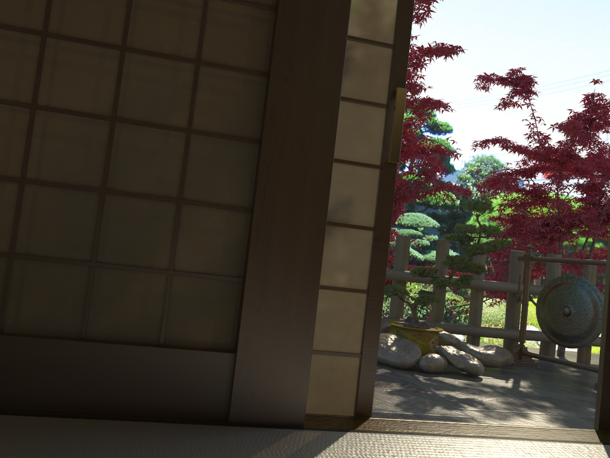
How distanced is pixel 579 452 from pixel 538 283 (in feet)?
23.8

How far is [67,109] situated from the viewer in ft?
5.86

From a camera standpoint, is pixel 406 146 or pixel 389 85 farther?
pixel 406 146

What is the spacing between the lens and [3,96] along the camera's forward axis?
1.75m

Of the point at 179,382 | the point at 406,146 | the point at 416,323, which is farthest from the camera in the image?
the point at 406,146

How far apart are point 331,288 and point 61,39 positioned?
1300 mm

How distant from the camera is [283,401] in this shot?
1.80 metres

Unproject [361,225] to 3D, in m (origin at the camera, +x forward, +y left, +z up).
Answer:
(2.09, -0.22, 0.01)

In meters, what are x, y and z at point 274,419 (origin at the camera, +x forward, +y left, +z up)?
(1.79, 0.10, -0.65)

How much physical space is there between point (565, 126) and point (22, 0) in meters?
5.26

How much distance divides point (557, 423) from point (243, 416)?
1795mm

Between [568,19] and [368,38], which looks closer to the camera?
[368,38]

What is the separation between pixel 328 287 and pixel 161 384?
2.30 feet

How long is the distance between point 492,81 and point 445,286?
402 cm

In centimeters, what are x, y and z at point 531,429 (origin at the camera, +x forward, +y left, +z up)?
(214, -92, -81)

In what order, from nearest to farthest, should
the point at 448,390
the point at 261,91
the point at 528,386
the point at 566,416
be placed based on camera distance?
the point at 261,91, the point at 566,416, the point at 448,390, the point at 528,386

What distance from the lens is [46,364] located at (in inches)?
66.8

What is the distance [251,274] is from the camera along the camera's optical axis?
5.90 ft

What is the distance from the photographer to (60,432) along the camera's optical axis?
1500 mm

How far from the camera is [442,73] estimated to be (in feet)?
29.1

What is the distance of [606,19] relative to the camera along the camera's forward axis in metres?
8.70

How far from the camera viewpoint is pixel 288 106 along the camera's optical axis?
6.06 ft

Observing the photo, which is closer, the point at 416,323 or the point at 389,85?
the point at 389,85
